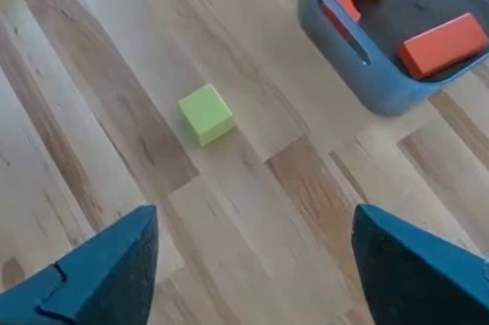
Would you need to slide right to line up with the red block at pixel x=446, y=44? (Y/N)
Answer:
Y.
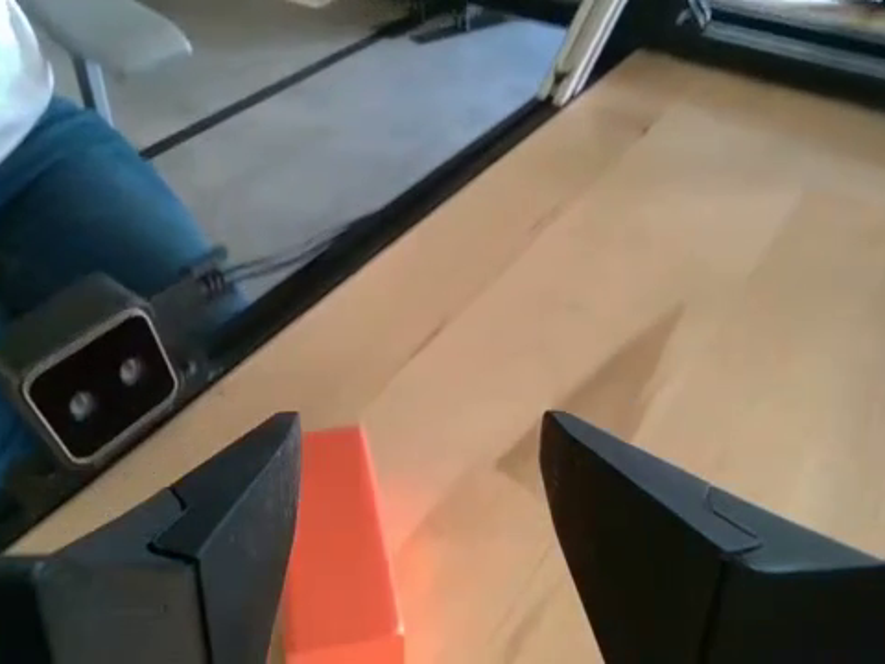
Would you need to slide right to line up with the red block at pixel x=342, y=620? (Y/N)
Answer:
N.
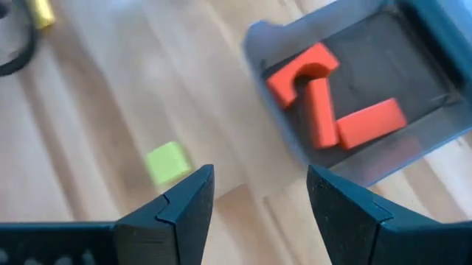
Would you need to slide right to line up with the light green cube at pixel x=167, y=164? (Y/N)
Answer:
N.
